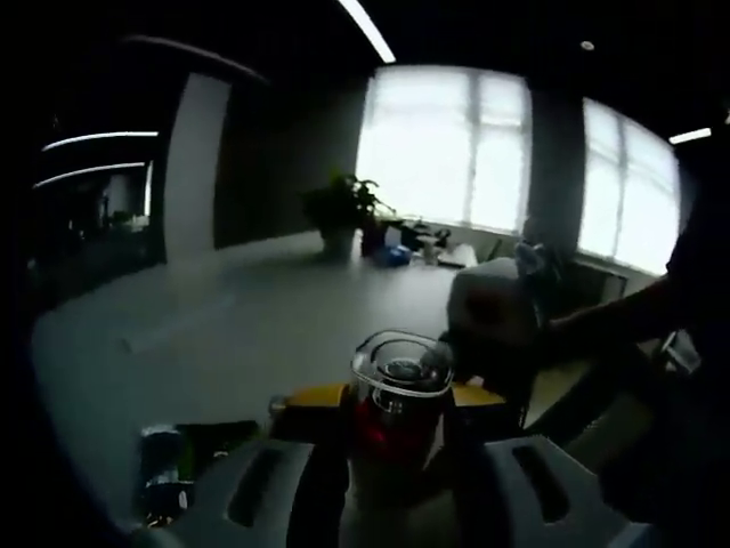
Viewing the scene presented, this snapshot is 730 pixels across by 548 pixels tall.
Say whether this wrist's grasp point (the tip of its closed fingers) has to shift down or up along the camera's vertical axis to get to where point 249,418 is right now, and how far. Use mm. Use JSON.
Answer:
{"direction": "down", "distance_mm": 100}

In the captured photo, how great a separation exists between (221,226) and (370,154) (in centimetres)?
211.2

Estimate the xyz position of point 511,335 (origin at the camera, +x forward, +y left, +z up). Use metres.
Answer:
(0.145, -0.082, -0.036)

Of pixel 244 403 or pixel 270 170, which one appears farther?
pixel 270 170

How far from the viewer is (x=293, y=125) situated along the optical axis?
7.079ft

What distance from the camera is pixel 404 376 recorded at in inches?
3.78

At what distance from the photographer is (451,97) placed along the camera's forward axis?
1832 millimetres

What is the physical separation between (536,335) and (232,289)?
633 millimetres

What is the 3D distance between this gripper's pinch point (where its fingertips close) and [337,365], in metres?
0.223

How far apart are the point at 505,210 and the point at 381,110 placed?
1597 millimetres

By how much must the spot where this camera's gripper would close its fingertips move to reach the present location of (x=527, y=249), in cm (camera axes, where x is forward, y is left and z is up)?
(3.6, -10.7, 7.5)

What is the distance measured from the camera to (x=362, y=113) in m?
2.036

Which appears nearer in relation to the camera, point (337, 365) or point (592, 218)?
point (337, 365)

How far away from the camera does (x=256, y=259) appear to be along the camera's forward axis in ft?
2.687

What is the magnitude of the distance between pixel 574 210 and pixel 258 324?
250.1 centimetres

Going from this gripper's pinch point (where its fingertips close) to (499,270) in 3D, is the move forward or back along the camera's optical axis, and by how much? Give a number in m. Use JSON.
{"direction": "forward", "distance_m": 0.029}

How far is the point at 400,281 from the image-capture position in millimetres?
740

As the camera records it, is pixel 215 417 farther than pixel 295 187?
No

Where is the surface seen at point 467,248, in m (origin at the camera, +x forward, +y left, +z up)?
(1.499, -0.507, 0.214)

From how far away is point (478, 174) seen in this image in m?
1.979

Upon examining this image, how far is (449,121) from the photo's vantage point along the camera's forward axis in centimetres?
191.2

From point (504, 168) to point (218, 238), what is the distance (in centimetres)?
334.9

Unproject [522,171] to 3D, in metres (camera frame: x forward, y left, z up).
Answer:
(1.842, -1.254, 1.022)

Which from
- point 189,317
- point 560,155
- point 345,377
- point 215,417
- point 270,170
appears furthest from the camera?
point 270,170

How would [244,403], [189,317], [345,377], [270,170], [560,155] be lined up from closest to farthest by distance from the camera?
[244,403] → [345,377] → [189,317] → [560,155] → [270,170]

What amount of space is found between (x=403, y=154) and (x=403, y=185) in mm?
317

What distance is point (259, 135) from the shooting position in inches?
87.38
